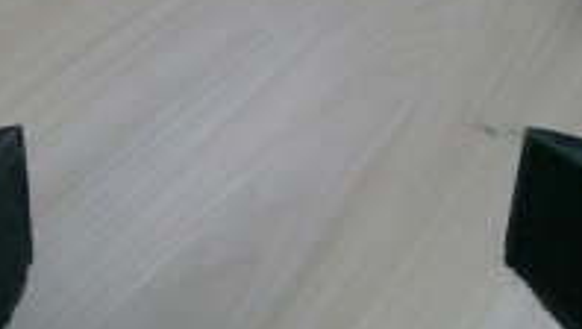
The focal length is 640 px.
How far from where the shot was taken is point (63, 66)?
307mm

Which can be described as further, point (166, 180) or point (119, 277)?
point (166, 180)

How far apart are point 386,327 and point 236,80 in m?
0.14

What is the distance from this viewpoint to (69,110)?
29.5 centimetres

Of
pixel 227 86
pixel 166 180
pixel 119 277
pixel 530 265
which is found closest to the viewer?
pixel 530 265

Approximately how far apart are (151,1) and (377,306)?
19.5 cm

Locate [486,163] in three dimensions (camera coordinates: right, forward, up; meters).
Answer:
(0.092, 0.318, 0.001)

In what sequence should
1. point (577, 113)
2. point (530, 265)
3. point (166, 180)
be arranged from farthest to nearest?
point (577, 113)
point (166, 180)
point (530, 265)

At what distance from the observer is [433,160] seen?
313 millimetres

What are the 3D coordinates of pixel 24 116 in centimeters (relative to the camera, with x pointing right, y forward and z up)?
(-12.6, 28.9, 2.3)

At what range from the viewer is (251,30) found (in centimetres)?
33.7

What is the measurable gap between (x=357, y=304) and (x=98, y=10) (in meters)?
0.20

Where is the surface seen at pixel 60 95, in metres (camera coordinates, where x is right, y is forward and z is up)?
(-0.112, 0.298, 0.033)

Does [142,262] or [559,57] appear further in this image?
[559,57]

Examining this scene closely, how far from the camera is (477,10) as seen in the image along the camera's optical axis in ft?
1.22

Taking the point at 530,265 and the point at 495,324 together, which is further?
the point at 495,324

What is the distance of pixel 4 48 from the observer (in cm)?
30.7

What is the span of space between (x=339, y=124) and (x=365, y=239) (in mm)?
60

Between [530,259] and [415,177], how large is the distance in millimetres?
209

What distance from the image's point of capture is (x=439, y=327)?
0.27 meters

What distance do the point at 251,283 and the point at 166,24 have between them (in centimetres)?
14.7

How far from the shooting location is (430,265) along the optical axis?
11.26 inches

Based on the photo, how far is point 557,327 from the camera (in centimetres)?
28.2
